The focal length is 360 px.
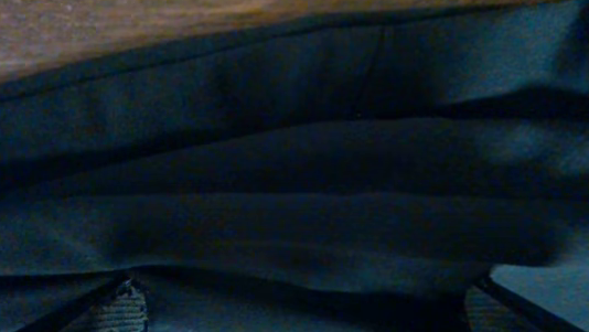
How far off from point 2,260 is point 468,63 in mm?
123

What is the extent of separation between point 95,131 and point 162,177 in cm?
1.8

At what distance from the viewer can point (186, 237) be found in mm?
91

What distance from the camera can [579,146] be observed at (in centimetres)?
8.4

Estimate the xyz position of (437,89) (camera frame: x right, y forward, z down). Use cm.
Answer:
(3.4, 8.3, -1.8)

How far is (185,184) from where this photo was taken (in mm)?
88

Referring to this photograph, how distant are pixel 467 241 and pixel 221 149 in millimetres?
66

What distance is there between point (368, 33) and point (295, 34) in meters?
0.02

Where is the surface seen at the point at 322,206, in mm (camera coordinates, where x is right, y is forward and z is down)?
(7, 89, 10)

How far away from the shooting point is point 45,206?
0.09m

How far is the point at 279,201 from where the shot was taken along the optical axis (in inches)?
3.50

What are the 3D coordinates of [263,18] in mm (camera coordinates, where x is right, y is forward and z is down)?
(-7, 79, -33)

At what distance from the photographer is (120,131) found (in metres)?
0.09

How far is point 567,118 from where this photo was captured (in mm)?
84

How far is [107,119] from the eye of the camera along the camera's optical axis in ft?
0.28

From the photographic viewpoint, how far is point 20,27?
0.08 metres

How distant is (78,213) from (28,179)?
0.59 inches
